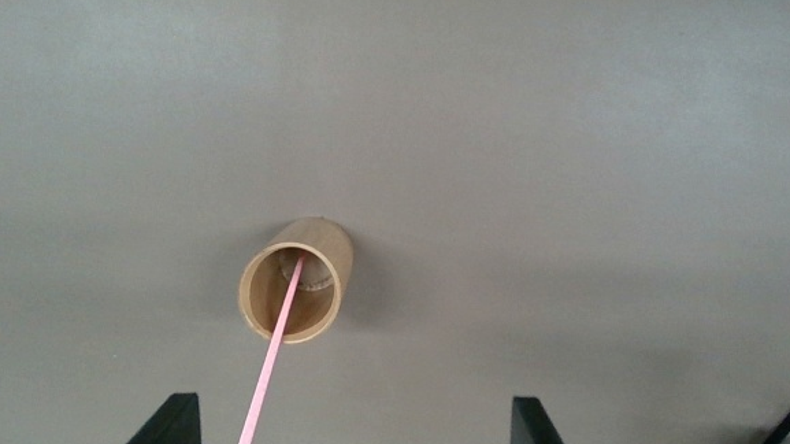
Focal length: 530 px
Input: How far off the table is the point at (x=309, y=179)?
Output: Its height is 0.0 in.
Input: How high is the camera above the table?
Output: It's 20.4 in up.
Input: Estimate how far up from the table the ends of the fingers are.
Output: The drop is 14.5 in.
